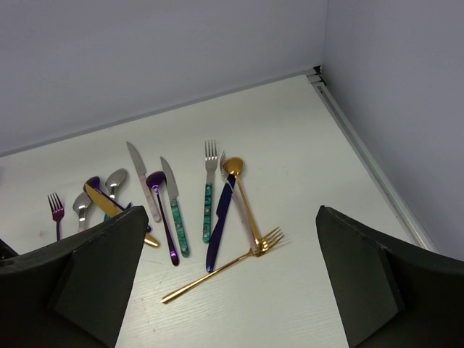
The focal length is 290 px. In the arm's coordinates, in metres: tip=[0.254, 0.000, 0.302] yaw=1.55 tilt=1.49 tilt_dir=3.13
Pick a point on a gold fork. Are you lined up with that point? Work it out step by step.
Gold fork: pixel (217, 272)
Spot straight below the gripper: (267, 316)
Error right in the image: about -0.072 m
Error up in the image: about 0.065 m
Image right, in the arm's axes = (cos(yaw), sin(yaw)) = (cos(1.55), sin(1.55)) = (0.021, 1.000)
Image up, in the arm's axes = (-sin(yaw), cos(yaw)) = (-1.000, 0.021)
Move = error right * image right + error up * image up = -0.072 * (0.021, 1.000) + 0.065 * (-1.000, 0.021) = (-0.067, -0.071) m
Target = tip + move = (0.254, 0.000) + (-0.067, -0.071) = (0.187, -0.071) m
Distance to move = sqrt((-0.067)^2 + (-0.071)^2) = 0.098 m
Lined up (within 0.02 m)? 0.098 >= 0.02, so no
